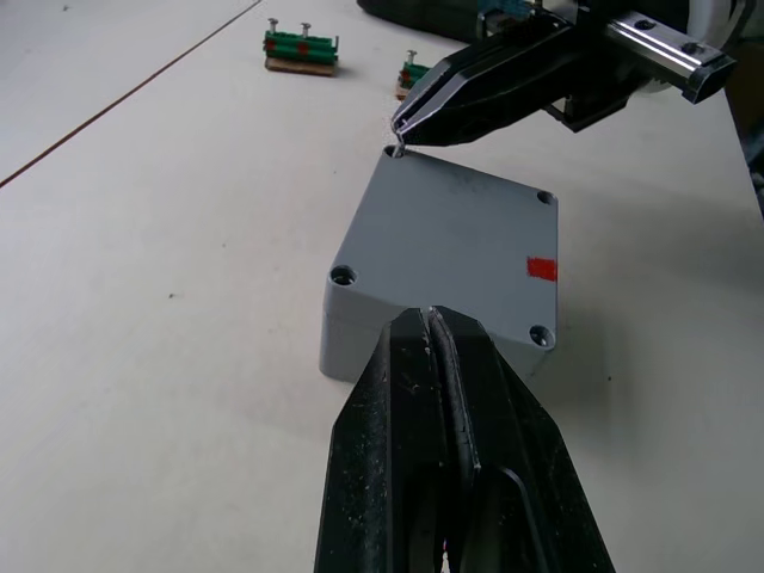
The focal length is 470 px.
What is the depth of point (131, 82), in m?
0.278
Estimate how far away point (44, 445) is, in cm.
15.4
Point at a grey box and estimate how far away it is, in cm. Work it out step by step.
Position in the image: (457, 238)
Endpoints: (333, 264), (556, 275)
Size in the image = sqrt((556 - 333)^2 + (275 - 264)^2) = 223 px
True size: about 7.5 cm
Depth = focal length * true size / size in the image = 470 * 7.5 / 223 = 15.8 cm
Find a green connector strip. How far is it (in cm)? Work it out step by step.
Position in the image: (279, 44)
Endpoints: (263, 43), (336, 52)
Size in the image = sqrt((336 - 263)^2 + (52 - 43)^2) = 74 px
True size: about 4.7 cm
Depth = focal length * true size / size in the image = 470 * 4.7 / 74 = 29.9 cm
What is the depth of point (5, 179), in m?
0.219
